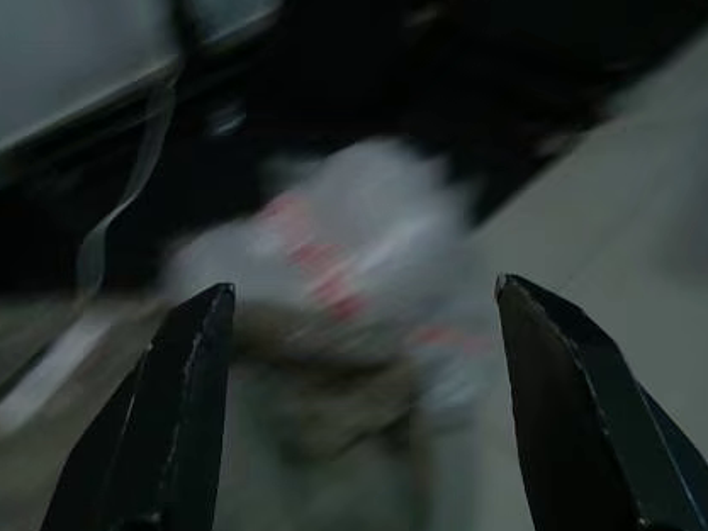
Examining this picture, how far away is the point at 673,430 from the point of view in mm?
81

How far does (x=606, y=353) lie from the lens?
0.294ft

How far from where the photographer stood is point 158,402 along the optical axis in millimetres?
80

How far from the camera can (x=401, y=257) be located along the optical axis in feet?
2.889

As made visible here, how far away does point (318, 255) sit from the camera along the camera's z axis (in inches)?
35.86

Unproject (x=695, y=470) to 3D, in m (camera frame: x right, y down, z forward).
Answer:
(0.036, 0.022, 0.077)

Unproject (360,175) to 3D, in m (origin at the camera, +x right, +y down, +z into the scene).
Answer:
(0.008, -0.124, 0.943)

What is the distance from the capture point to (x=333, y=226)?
92.8 cm

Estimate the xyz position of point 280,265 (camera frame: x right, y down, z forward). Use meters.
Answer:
(-0.098, 0.000, 0.914)

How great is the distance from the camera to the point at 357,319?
86.5 cm

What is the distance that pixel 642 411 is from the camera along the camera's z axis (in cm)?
8.1

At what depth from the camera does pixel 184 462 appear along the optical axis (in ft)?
0.254
